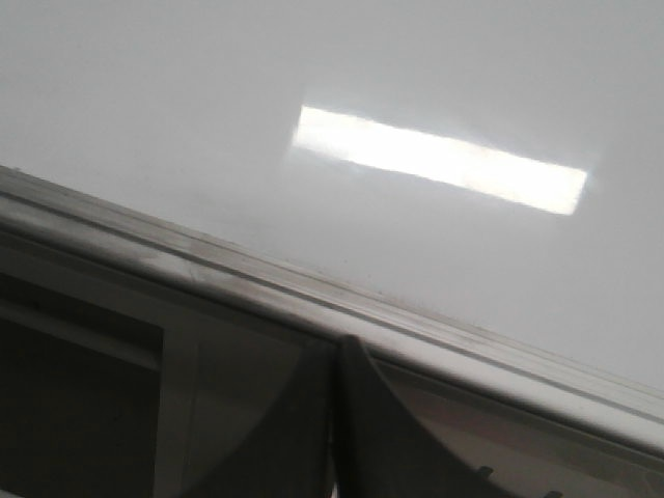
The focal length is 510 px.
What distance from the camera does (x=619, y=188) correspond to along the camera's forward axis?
0.668ft

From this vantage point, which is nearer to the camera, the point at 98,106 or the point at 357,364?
the point at 357,364

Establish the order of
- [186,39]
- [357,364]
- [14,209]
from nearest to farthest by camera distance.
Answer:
[357,364] → [14,209] → [186,39]

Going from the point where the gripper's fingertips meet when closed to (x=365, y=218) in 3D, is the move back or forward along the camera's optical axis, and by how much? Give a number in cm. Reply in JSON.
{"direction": "forward", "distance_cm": 7.8}

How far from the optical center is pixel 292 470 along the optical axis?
0.066 m

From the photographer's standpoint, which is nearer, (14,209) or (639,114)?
(14,209)

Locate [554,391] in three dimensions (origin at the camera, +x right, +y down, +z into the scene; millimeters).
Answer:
(78, 55, 182)

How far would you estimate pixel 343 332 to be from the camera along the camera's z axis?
0.183m

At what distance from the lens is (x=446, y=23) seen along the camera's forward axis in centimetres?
21.5

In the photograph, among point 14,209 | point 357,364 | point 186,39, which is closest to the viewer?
point 357,364

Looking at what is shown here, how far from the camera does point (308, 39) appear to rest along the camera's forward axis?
0.210 m

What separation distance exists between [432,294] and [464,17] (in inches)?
4.65

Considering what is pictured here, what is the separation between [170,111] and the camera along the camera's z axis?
200mm

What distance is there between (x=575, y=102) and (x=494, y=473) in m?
0.157

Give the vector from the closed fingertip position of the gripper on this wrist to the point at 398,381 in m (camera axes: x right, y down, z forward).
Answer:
(0.022, 0.021, 0.070)

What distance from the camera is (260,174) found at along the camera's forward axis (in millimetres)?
197

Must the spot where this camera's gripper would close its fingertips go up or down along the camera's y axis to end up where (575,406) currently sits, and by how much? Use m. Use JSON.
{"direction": "down", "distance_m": 0.028}

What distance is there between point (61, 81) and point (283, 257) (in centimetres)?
11.2

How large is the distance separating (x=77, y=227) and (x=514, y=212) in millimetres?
164

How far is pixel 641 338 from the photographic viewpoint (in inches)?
7.55

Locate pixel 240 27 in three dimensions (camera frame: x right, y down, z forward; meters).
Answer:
(-0.039, -0.086, 0.209)

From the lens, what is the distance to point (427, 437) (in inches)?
2.95

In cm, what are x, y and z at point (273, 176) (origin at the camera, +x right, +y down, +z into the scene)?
(-2.4, -2.4, 19.7)

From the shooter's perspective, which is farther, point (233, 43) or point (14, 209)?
point (233, 43)

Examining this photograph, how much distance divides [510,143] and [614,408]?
10.5cm

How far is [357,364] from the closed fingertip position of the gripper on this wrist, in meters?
0.021

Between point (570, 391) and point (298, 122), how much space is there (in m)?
0.142
